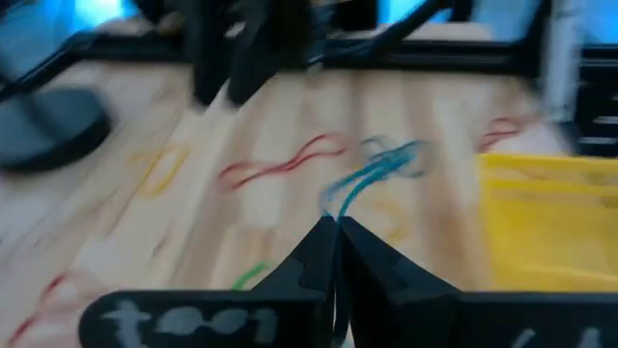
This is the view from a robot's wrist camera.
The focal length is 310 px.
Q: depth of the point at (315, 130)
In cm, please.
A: ~39.4 cm
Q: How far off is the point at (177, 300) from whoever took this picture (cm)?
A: ~3.6 cm
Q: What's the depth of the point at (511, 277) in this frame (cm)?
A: ~22.7 cm
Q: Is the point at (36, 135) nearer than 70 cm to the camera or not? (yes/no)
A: Yes
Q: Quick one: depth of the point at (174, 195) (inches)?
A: ~12.9 in
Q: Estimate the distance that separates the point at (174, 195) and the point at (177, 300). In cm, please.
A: ~31.9 cm
